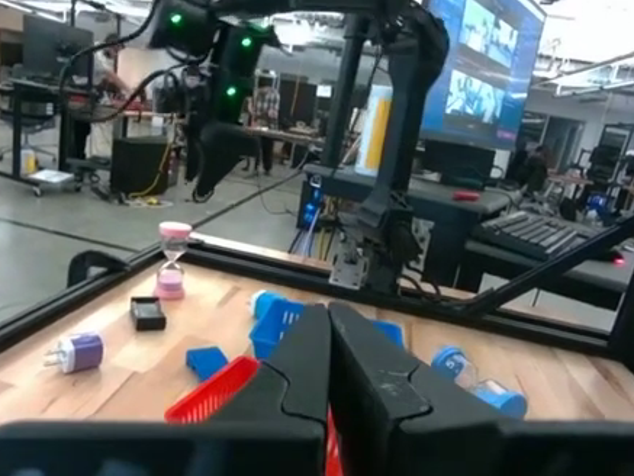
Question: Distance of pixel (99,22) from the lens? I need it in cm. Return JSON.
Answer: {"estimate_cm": 469.4}

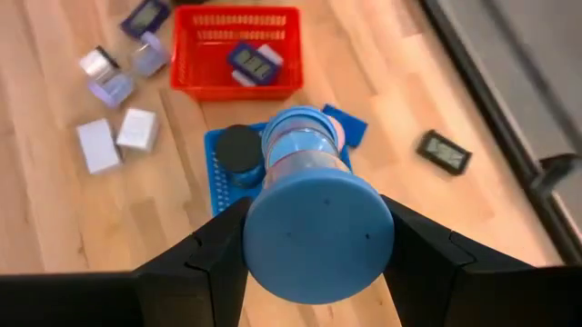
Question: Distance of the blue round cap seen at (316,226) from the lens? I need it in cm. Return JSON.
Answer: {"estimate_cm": 8.1}

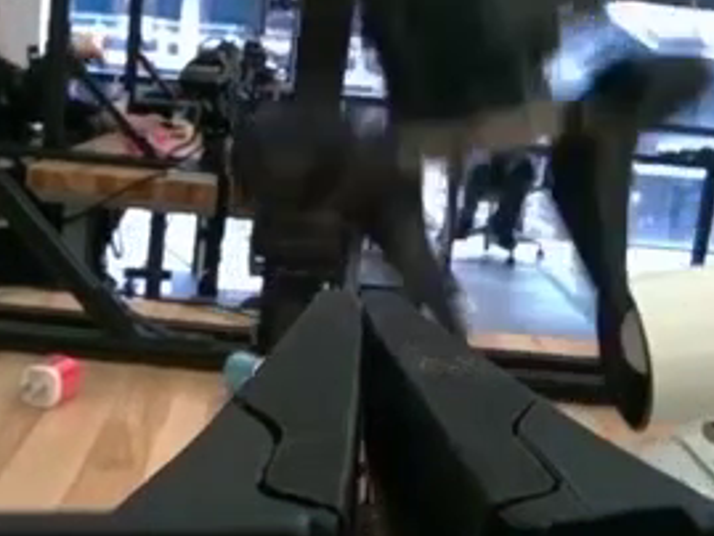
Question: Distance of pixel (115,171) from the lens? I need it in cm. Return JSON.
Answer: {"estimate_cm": 168.7}

